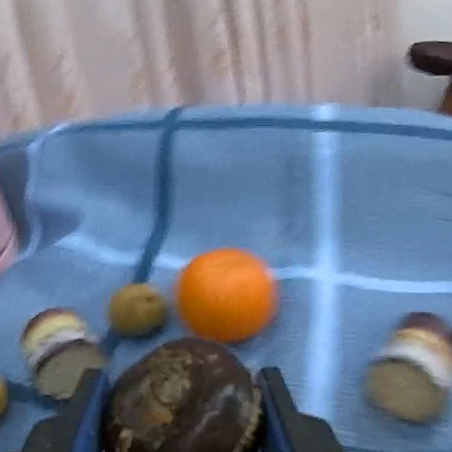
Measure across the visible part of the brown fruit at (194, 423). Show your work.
True size ≈ 3.7 cm
Edge pixels: (111, 395), (258, 446)
Apparent size = √((258 - 111)² + (446 - 395)²) = 156 px
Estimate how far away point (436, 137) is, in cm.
23.4
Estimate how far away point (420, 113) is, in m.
0.248
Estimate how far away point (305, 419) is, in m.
0.093
